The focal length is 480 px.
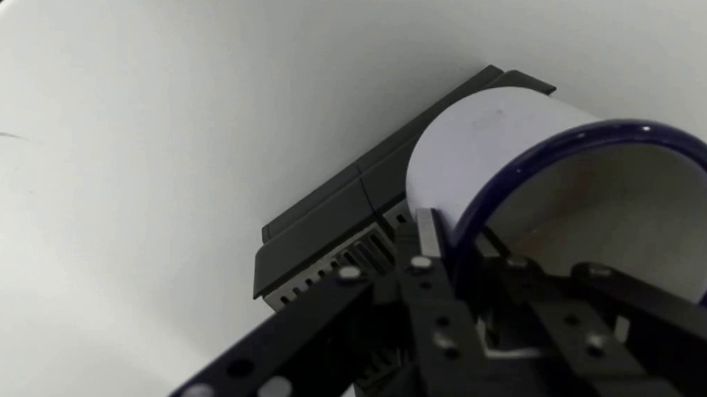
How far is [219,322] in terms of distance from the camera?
1.065 feet

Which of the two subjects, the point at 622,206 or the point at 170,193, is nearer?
the point at 622,206

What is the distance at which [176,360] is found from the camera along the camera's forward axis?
33.3 centimetres

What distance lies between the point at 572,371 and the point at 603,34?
0.834ft

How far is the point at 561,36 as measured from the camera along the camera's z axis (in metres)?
0.27

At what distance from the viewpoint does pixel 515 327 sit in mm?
113

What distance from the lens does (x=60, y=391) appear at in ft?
1.08

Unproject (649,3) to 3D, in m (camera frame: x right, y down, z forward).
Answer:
(0.168, -0.111, 0.273)

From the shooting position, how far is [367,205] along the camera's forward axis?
0.23 metres

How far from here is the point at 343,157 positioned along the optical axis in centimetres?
28.6

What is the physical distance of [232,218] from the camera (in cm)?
29.3

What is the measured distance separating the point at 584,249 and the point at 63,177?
10.56 inches

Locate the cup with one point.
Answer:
[486, 147]

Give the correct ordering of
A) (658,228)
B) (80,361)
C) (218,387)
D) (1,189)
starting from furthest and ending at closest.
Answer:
(80,361)
(1,189)
(658,228)
(218,387)

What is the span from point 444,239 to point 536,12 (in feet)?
0.59

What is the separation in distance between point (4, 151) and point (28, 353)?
0.463 ft

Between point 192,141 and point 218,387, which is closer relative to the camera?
point 218,387

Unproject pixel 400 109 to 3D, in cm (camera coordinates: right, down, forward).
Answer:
(2.7, -5.2, 27.8)
